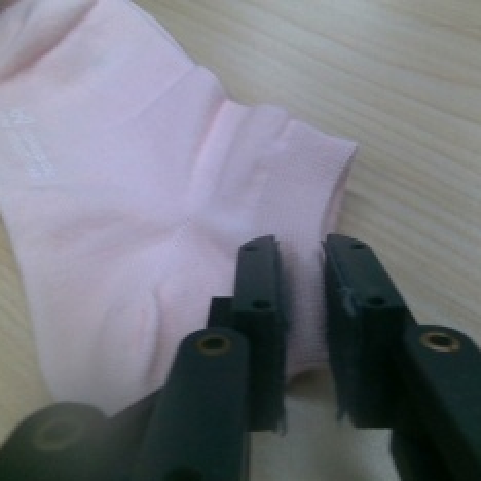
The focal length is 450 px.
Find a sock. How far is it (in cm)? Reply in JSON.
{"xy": [142, 171], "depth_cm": 13.6}
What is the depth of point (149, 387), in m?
0.090
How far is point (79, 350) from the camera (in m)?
0.094
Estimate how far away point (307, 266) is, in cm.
10.0
